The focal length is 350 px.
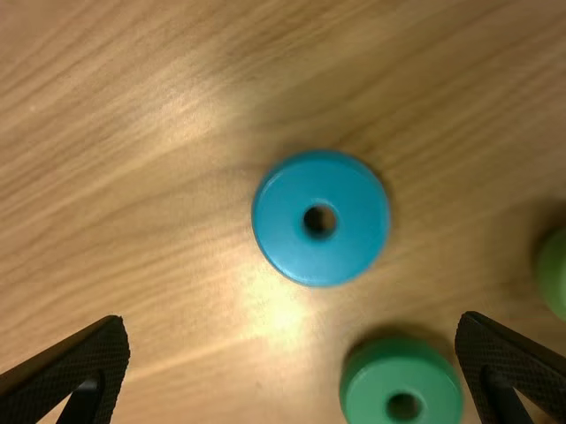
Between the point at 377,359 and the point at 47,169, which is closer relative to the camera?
the point at 377,359

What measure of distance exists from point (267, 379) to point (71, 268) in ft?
0.41

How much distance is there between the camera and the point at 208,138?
168mm

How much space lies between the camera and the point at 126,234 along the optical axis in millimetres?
184

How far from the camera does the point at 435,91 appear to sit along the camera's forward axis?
15.2 centimetres

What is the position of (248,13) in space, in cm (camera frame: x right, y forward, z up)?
(-1.7, 15.5, 8.9)

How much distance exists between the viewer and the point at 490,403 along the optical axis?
2.64 inches

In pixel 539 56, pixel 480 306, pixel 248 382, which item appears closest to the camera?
pixel 539 56

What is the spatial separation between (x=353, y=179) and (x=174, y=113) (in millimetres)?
92

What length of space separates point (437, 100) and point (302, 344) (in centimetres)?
13.7

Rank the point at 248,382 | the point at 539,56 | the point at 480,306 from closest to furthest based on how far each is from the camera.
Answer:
the point at 539,56, the point at 480,306, the point at 248,382

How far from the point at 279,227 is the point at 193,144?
61 millimetres

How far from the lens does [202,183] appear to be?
173mm

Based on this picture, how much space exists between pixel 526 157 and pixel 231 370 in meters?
0.18

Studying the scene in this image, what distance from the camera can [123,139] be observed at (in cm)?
17.4

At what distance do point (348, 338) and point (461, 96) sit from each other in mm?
128

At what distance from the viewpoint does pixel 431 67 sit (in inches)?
5.90

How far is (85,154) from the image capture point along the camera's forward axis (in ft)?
0.58

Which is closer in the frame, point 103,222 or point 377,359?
point 377,359

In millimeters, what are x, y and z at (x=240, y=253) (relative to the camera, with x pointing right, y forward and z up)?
(-23, 178, -22)

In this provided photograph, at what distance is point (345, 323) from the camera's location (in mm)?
178

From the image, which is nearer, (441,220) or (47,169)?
(441,220)

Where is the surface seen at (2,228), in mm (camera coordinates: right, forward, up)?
(-160, 193, -10)
